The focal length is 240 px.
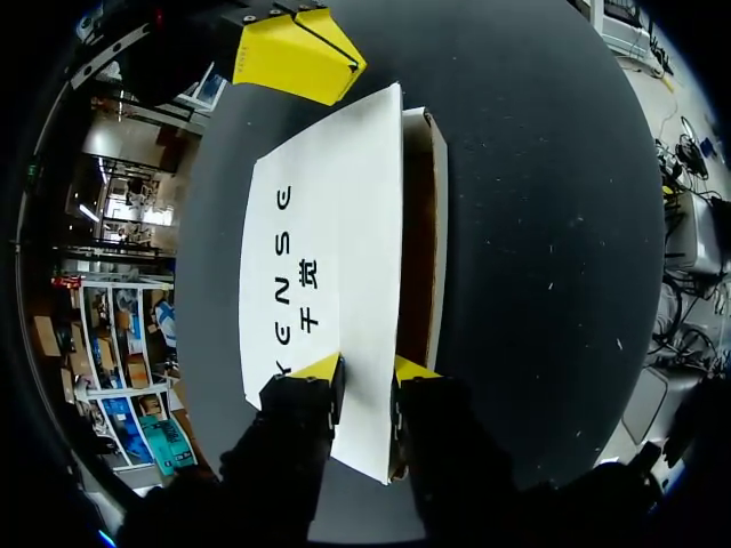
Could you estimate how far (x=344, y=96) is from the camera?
0.168m

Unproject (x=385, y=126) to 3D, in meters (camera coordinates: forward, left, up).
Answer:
(0.089, -0.008, 0.060)

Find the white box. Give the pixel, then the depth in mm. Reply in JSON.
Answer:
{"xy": [324, 230], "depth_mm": 110}

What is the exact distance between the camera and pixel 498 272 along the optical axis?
0.361ft

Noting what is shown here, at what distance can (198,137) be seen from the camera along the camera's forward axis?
2381mm

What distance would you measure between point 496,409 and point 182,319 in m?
0.514

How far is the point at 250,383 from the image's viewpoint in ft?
0.527

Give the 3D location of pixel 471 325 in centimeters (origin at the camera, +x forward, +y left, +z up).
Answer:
(11.6, -5.4, -3.0)

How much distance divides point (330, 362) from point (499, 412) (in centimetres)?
9.8

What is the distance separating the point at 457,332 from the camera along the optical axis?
12.0 centimetres

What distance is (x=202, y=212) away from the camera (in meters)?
0.314

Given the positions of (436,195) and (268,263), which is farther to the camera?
(268,263)

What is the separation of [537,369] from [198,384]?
0.497 metres

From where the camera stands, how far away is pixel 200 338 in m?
0.307

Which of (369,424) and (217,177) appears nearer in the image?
(369,424)

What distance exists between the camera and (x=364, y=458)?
3.77 inches

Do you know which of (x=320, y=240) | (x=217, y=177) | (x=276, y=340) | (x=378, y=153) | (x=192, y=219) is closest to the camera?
(x=378, y=153)

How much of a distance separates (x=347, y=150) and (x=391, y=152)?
0.082 feet
